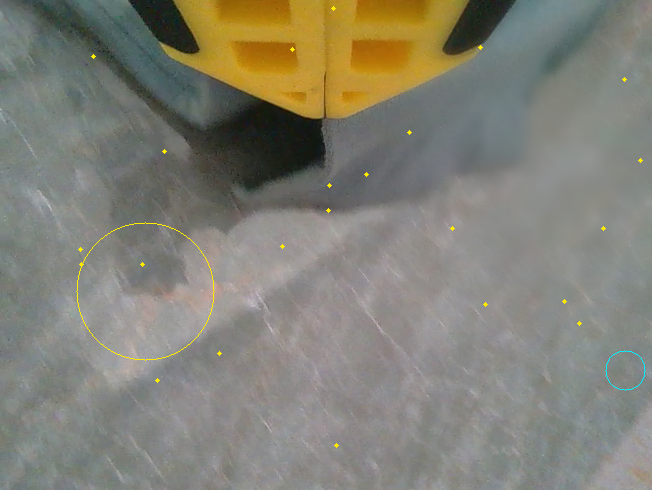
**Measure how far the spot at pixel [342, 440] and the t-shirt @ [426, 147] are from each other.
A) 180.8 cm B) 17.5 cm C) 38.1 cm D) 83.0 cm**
B) 17.5 cm

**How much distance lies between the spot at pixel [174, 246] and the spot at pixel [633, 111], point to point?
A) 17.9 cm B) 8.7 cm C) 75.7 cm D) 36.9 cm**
D) 36.9 cm

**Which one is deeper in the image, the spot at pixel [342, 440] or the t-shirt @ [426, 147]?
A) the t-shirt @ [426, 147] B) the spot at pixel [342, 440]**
A) the t-shirt @ [426, 147]

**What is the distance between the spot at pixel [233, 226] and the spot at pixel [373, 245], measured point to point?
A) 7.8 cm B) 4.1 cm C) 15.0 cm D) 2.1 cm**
A) 7.8 cm

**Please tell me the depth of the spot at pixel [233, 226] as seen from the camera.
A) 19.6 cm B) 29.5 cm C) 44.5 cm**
A) 19.6 cm

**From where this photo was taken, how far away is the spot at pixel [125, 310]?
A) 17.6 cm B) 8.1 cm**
A) 17.6 cm

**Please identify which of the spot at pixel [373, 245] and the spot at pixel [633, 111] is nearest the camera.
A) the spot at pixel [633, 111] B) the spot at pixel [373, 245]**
B) the spot at pixel [373, 245]

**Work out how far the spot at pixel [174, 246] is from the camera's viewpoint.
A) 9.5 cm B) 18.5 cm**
B) 18.5 cm

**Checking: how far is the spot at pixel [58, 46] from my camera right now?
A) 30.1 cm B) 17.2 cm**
B) 17.2 cm

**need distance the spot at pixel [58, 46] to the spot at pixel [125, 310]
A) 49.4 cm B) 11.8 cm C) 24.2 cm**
B) 11.8 cm

